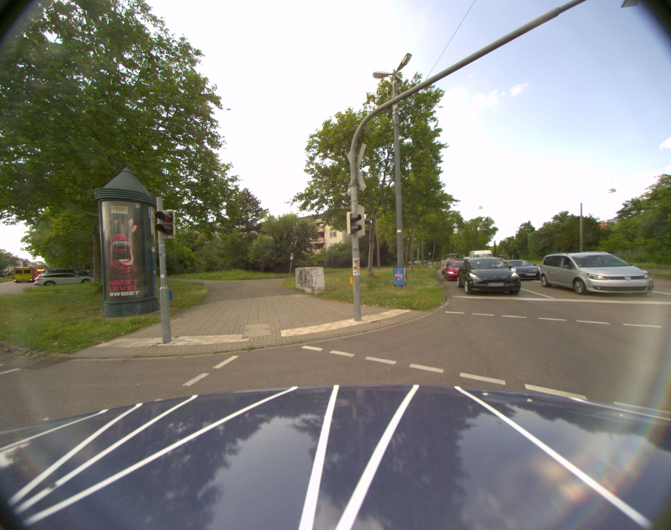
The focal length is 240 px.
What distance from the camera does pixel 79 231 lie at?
25.5 m

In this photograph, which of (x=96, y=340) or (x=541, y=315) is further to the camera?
(x=541, y=315)

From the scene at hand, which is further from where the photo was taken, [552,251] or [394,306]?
[552,251]

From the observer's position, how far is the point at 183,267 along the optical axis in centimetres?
3894

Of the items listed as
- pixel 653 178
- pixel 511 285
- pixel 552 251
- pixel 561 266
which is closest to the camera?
pixel 511 285

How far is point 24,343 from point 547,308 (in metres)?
14.1

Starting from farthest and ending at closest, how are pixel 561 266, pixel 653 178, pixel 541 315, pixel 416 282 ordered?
pixel 653 178, pixel 416 282, pixel 561 266, pixel 541 315

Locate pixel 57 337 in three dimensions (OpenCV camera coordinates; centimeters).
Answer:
(-685, 171, 578)

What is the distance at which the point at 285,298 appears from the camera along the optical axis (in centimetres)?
1218

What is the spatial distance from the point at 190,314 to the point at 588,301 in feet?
48.5

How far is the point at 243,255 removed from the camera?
35589mm

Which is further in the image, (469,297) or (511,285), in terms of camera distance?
(469,297)

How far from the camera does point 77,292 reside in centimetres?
1616

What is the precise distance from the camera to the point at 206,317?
8.41 m

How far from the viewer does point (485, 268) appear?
1141 centimetres

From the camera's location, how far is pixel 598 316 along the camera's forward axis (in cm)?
625

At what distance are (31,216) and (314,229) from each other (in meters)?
25.7

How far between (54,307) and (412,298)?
15504 millimetres

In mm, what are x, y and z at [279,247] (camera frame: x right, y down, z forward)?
(-7327, -2563, 30144)

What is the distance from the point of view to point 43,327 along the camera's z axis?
704 centimetres

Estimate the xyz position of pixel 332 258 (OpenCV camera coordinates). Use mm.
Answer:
(-779, -1688, 42169)

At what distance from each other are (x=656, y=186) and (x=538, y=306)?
102 ft

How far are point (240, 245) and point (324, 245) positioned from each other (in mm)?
25217
